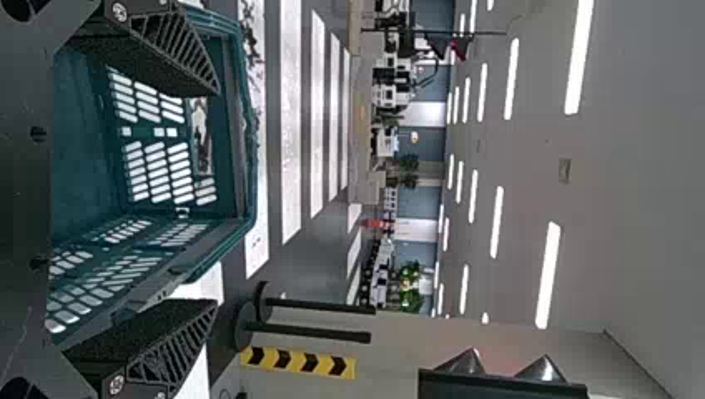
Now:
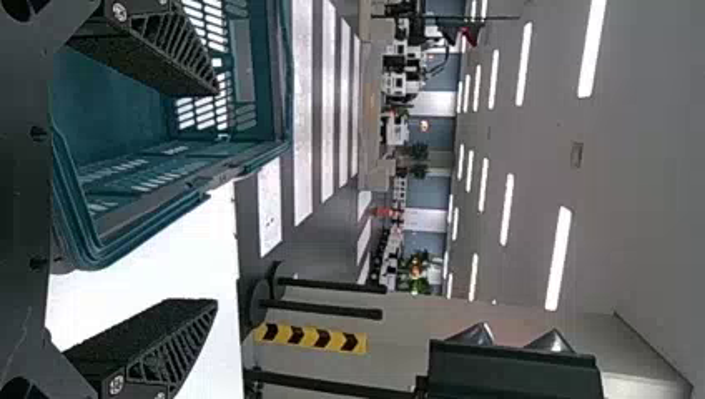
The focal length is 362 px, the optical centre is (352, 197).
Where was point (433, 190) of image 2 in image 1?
[424, 200]
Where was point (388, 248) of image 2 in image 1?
[378, 259]
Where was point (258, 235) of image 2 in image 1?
[244, 256]
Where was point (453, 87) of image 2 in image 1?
[442, 98]
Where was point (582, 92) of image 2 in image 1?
[569, 109]
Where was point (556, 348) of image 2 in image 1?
[547, 376]
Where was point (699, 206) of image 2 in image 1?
[685, 228]
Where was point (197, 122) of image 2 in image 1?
[151, 194]
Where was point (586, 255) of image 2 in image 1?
[575, 271]
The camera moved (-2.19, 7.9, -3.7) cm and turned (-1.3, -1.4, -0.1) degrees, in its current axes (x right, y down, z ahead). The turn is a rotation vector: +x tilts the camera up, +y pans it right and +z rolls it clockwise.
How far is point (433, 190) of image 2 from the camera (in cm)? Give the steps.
Same point in image 1: (424, 200)
Lens distortion: small
With the camera's turn undone = (424, 200) rotated by (1.3, 1.4, 0.1) degrees = (433, 192)
Parallax in y = 192 - 190 = 2 px, too small to triangulate
Depth ≈ 1344.1 cm
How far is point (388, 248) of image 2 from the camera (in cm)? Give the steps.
Same point in image 1: (378, 259)
Lens distortion: small
With the camera's turn undone = (378, 259) rotated by (1.3, 1.4, 0.1) degrees = (387, 251)
Parallax in y = 251 - 248 = 3 px, too small to triangulate
Depth ≈ 1091.1 cm
